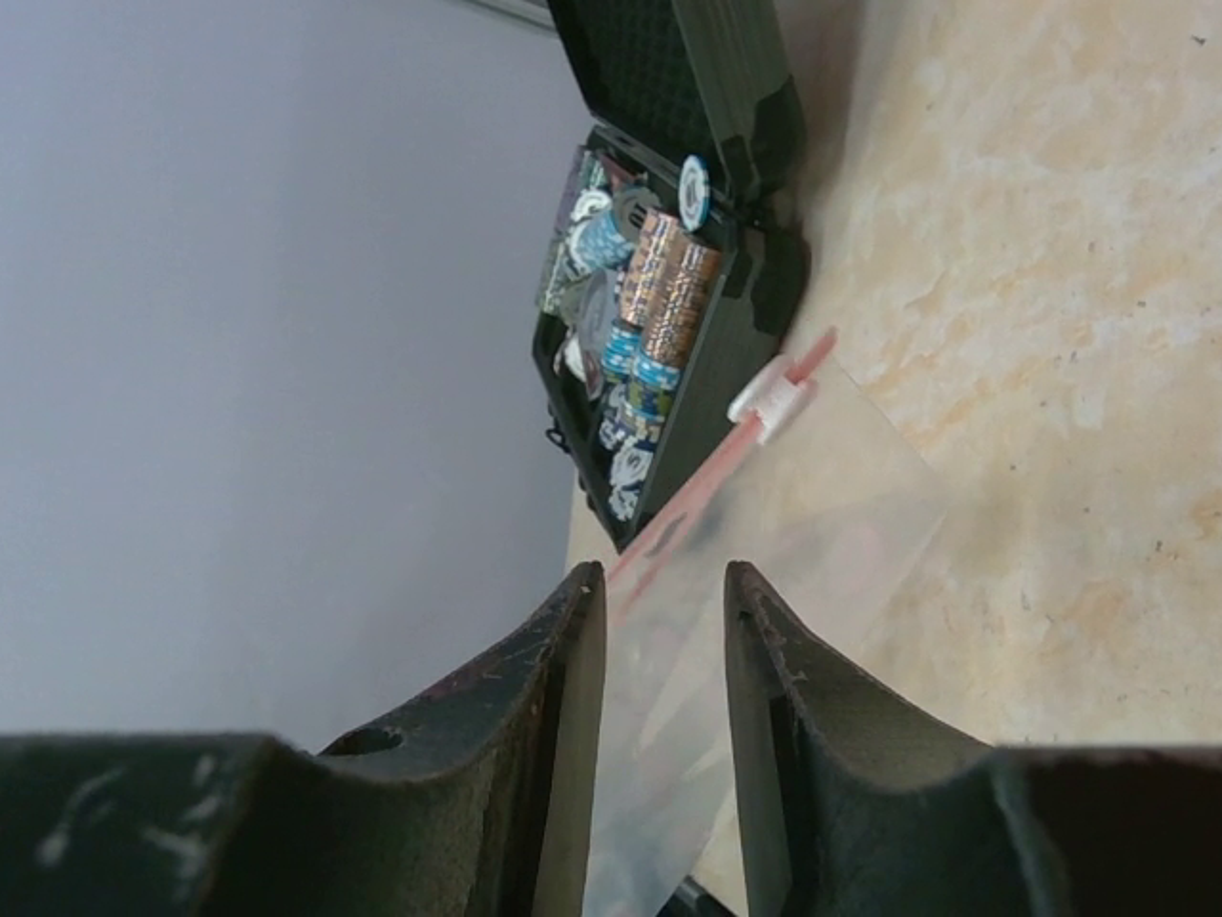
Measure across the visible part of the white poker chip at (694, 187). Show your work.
Physical size ≈ 3.9 cm
Edges: (694, 157), (694, 230)
Apparent size = 230 − 157 = 73 px
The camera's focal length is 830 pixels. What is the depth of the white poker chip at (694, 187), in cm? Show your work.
Depth = focal length × physical size / apparent size = 830 × 3.9 / 73 = 44.3 cm
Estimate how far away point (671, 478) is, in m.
0.481
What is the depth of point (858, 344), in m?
0.403
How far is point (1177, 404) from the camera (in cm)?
25.2
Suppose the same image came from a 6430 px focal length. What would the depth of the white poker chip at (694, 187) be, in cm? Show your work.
Depth = focal length × physical size / apparent size = 6430 × 3.9 / 73 = 343.5 cm
